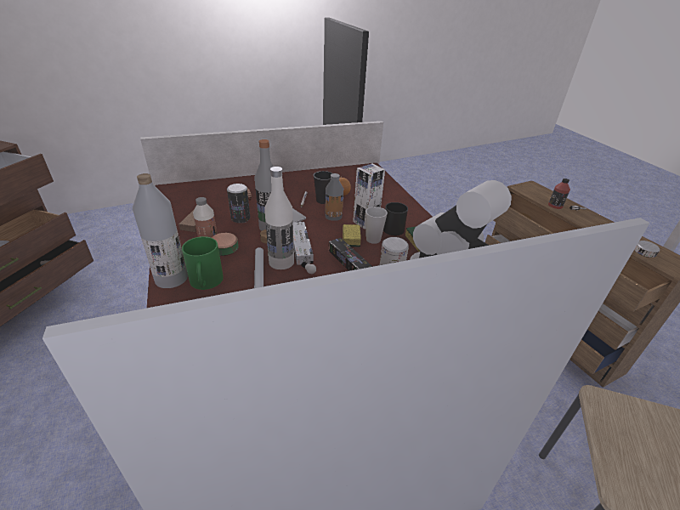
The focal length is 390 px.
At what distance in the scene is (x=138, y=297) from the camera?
2323 mm

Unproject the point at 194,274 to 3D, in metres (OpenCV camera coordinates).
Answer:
(-0.388, 0.051, 1.044)

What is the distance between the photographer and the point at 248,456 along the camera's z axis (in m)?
0.746

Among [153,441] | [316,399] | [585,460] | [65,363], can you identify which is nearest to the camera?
[65,363]

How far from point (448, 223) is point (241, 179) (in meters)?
0.956

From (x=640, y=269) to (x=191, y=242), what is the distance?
1.819 metres

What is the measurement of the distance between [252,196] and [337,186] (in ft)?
1.246

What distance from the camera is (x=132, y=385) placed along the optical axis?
545mm

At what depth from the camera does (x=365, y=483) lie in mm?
993

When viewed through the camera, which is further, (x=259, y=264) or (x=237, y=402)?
(x=259, y=264)

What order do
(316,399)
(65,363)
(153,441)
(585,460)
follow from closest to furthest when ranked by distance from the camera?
(65,363) < (153,441) < (316,399) < (585,460)

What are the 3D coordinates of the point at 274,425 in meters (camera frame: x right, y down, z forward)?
(-0.120, 0.310, 0.714)

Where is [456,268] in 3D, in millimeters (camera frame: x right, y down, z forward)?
(187, 21, 631)

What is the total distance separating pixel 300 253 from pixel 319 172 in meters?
0.437

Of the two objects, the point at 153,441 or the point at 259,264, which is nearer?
the point at 153,441

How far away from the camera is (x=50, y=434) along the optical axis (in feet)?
5.370

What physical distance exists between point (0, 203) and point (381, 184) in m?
1.769

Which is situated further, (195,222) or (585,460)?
(585,460)

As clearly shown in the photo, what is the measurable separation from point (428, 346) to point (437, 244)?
38.8cm

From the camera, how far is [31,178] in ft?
6.259

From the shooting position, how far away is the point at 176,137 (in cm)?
149.1

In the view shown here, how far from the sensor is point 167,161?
1.532 m

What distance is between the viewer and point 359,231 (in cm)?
128.7
